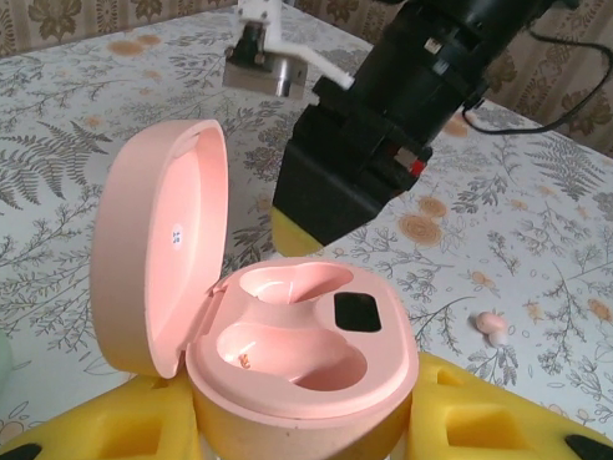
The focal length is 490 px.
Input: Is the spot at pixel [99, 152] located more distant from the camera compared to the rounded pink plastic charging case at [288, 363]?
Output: yes
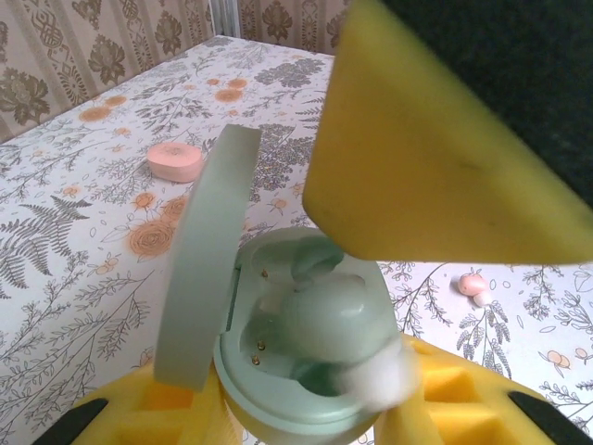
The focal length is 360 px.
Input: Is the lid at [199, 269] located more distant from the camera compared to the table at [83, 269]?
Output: no
